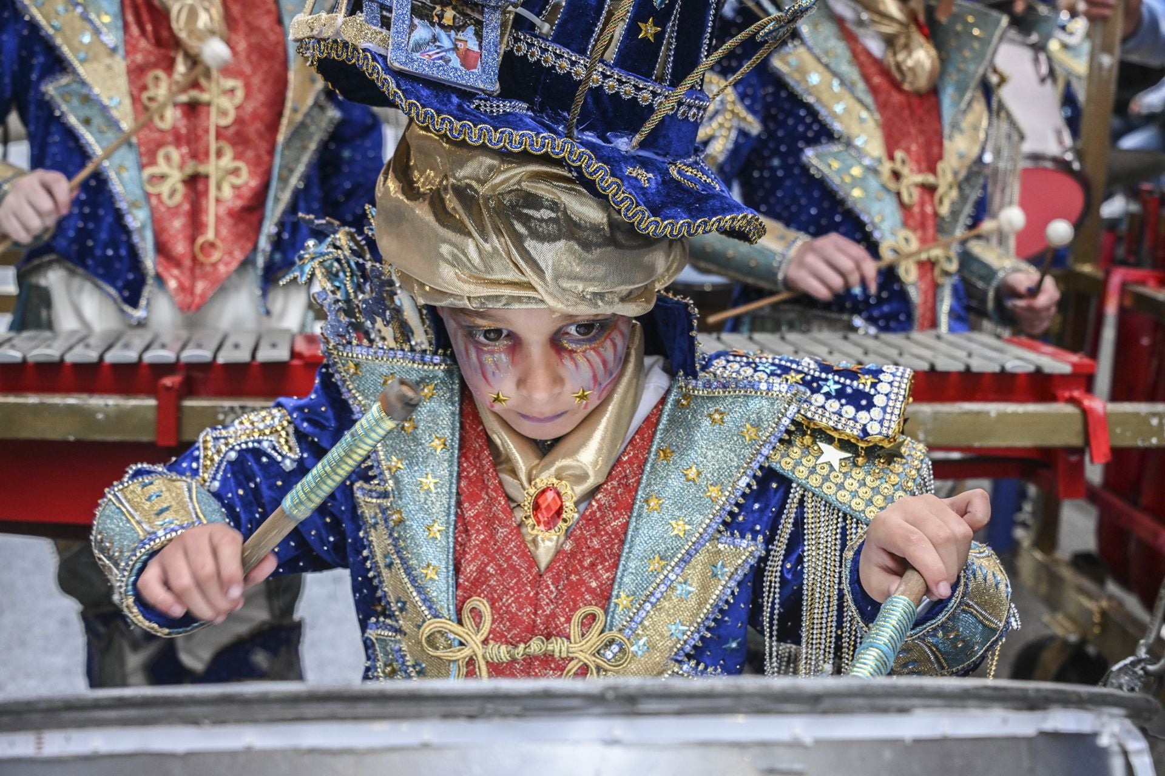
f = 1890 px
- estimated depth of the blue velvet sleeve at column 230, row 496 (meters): 1.43
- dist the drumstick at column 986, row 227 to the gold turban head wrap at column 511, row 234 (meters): 0.97
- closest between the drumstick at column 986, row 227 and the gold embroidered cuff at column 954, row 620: gold embroidered cuff
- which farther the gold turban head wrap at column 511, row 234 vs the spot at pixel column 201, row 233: spot at pixel column 201, row 233
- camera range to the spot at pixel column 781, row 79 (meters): 2.23
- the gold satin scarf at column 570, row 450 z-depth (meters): 1.43
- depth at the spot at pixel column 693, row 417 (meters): 1.45
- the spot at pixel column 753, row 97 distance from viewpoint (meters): 2.20
